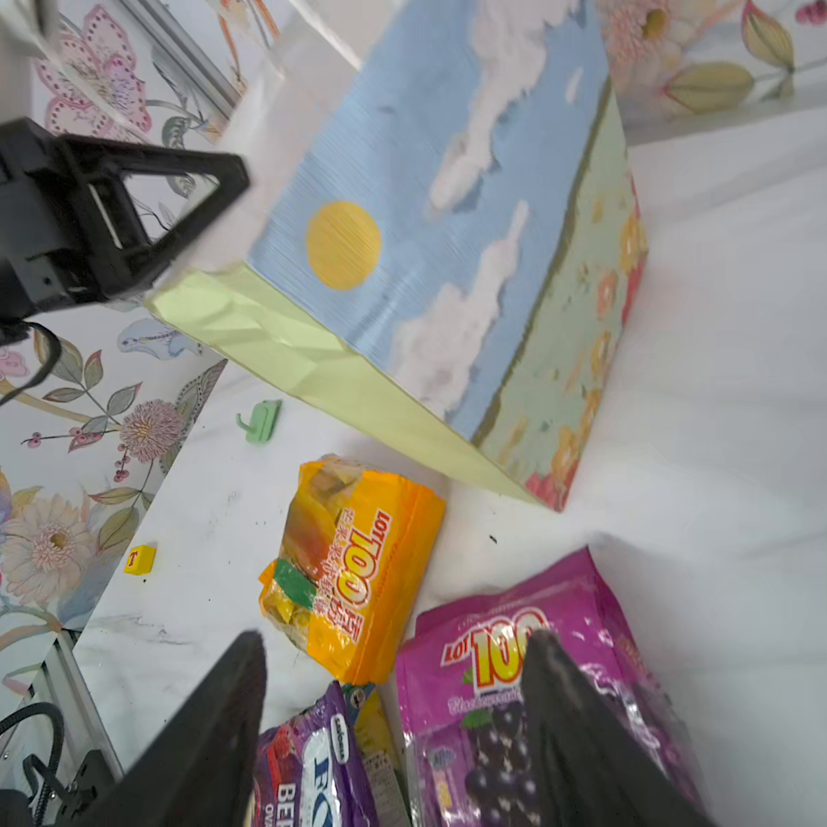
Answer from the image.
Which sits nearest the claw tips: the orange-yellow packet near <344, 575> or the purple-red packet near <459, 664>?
the purple-red packet

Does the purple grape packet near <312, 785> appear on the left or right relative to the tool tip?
left

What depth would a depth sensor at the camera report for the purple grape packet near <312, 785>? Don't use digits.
twenty-eight centimetres

